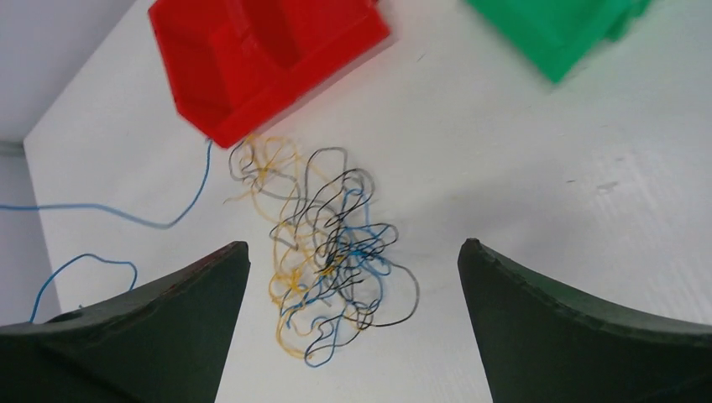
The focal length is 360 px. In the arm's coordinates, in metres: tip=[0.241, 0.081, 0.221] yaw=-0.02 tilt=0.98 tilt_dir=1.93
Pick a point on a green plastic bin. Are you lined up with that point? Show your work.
Green plastic bin: at (569, 17)
Going straight down, the gripper lands at: (461, 219)
Gap right in the image ≈ 0.089 m
Gap up in the image ≈ 0.164 m
Image right, in the arm's axes = (cos(yaw), sin(yaw)) = (cos(-0.02), sin(-0.02)) = (1.000, -0.020)
Image up, in the arm's axes = (-sin(yaw), cos(yaw)) = (0.020, 1.000)
Move = gap right * image right + gap up * image up = 0.089 * (1.000, -0.020) + 0.164 * (0.020, 1.000) = (0.092, 0.162) m
Target = tip + move = (0.241, 0.081) + (0.092, 0.162) = (0.333, 0.243) m
Distance to move = sqrt(0.092^2 + 0.162^2) = 0.186 m
Lined up (within 0.02 m)? 0.186 >= 0.02, so no
